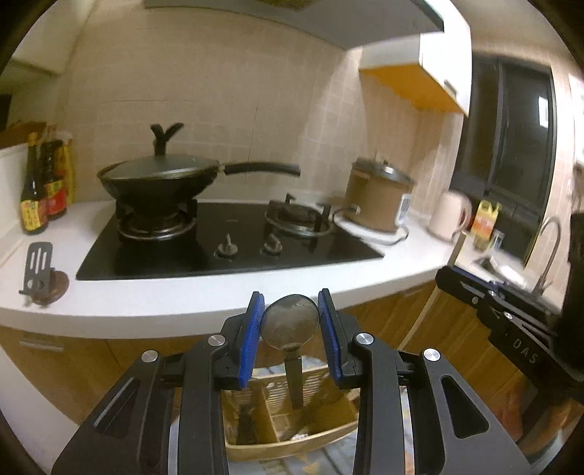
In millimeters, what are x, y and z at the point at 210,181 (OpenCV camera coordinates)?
(-186, -137, 472)

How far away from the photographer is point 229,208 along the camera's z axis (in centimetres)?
69.6

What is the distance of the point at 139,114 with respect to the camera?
1.762 ft

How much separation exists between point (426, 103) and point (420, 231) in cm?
72.5

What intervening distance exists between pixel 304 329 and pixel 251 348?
1.28 inches

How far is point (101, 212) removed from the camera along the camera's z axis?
502mm

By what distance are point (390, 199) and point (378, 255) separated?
10.28 inches

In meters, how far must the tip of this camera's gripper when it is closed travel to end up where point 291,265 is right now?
0.32

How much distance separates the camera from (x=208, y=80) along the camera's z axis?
1.938 feet

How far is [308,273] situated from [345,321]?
35.7 centimetres

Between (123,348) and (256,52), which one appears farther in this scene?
(256,52)

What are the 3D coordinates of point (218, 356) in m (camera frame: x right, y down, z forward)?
(-0.027, 0.041, 0.071)

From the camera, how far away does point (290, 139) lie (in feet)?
2.73

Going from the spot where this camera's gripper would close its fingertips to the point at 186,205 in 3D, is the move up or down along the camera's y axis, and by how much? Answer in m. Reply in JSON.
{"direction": "up", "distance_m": 0.131}

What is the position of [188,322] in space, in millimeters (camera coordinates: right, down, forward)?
(-152, 117, 288)

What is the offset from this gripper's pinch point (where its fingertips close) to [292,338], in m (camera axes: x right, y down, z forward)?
(0.001, 0.013, -0.026)

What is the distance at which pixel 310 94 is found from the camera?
773 mm

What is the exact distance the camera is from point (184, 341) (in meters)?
0.31

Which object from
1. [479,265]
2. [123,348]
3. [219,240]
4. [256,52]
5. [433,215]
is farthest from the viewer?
[433,215]

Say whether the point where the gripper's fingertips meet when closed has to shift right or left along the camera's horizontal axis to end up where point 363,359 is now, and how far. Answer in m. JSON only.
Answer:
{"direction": "right", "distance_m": 0.026}

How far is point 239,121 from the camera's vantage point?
717mm

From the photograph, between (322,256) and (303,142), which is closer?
(322,256)

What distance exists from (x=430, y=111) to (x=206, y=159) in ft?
4.22

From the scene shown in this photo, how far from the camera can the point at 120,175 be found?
1.064 feet

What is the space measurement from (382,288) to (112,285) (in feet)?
1.78

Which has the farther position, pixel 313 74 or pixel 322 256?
pixel 313 74

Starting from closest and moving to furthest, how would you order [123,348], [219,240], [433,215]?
[123,348]
[219,240]
[433,215]
